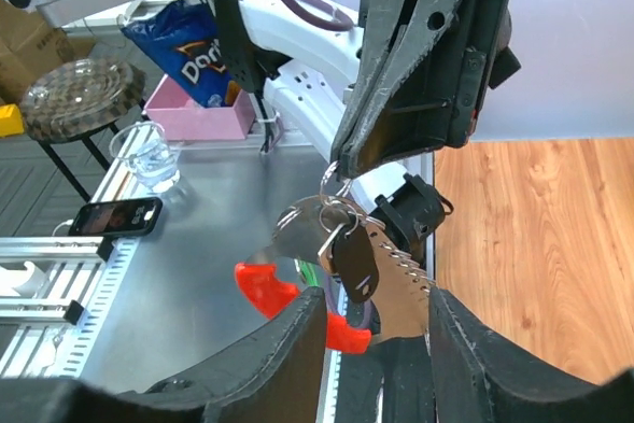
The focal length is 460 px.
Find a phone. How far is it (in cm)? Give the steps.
Pixel: (116, 219)
Endpoints: (73, 223), (158, 215)
Size in the image = sqrt((158 - 73)^2 + (223 - 215)^2) = 85 px
Real size ≈ 14.6 cm
Depth = focal length * real size / size in the image = 460 * 14.6 / 85 = 79.0 cm
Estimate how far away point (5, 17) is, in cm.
225.5
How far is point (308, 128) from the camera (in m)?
0.53
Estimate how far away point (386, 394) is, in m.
0.55
